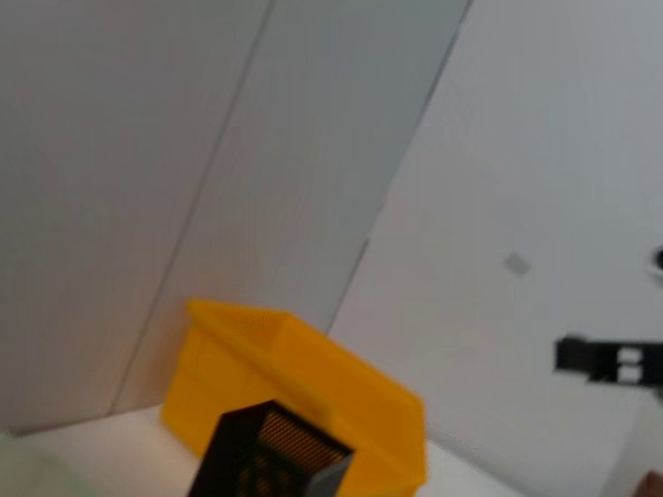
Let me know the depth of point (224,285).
0.653 metres
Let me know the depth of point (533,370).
0.866 metres
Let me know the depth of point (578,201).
0.851 metres
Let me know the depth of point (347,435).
0.618 metres
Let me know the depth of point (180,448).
0.580 metres
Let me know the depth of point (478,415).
0.888 metres
